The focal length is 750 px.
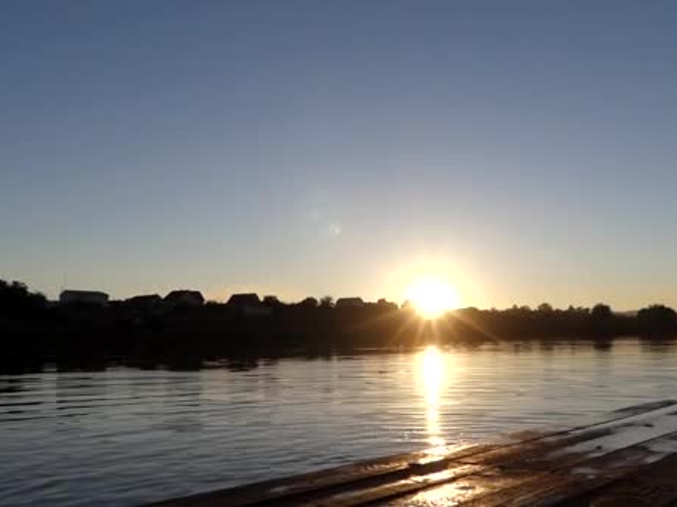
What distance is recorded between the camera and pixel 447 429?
2665cm

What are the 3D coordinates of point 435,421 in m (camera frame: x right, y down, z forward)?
(3.79, 6.56, 29.04)

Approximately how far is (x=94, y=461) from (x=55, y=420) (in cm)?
1112

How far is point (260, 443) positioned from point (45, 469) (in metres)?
6.35

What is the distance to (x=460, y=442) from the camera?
22.8 metres

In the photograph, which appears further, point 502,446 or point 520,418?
point 520,418

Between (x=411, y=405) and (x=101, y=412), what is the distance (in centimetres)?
1399

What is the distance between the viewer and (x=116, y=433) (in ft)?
86.8

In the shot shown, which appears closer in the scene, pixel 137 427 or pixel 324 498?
pixel 324 498

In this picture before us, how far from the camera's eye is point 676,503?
11.2m

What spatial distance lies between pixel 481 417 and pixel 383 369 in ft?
124

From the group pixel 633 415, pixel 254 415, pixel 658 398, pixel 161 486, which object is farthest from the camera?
pixel 658 398

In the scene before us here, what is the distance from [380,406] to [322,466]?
16393 mm

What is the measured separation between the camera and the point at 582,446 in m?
17.5

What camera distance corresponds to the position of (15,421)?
98.8ft

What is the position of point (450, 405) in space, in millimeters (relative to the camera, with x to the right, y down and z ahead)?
(5324, 7228, 35396)

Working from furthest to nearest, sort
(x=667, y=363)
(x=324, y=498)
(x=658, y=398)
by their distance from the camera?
(x=667, y=363)
(x=658, y=398)
(x=324, y=498)

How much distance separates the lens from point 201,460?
2044 cm

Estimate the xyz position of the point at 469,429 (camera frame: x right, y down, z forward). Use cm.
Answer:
(467, 626, 2646)

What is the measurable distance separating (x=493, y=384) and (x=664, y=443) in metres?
31.8

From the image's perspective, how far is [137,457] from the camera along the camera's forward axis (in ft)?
69.5

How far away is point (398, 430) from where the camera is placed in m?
26.4

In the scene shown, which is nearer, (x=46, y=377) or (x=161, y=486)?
(x=161, y=486)
